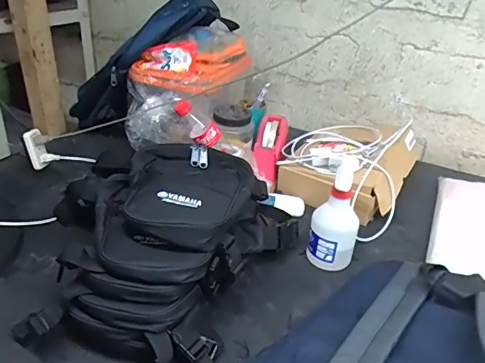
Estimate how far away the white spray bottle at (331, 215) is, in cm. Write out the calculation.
Edges: (345, 156), (327, 271)
Real size ≈ 19.5 cm
Size in pixels = √((345 − 327)² + (271 − 156)²) = 116 px
Focal length ≈ 430 px
Distance from the camera = focal length × real size / size in pixels = 430 × 19.5 / 116 = 72.3 cm
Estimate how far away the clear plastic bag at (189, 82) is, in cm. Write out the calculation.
Edges: (127, 87), (243, 87)
Real size ≈ 27.2 cm
Size in pixels = 243 − 127 = 116 px
Distance from the camera = focal length × real size / size in pixels = 430 × 27.2 / 116 = 100.8 cm
